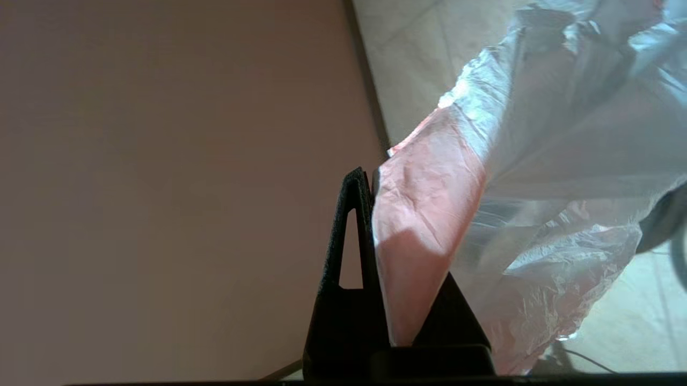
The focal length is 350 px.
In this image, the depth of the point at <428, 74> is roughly 887 mm.
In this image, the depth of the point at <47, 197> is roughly 667 mm.
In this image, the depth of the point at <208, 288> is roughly 799 mm.
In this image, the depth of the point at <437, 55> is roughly 843 mm.
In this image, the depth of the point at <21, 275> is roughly 639 mm.
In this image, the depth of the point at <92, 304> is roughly 687 mm.
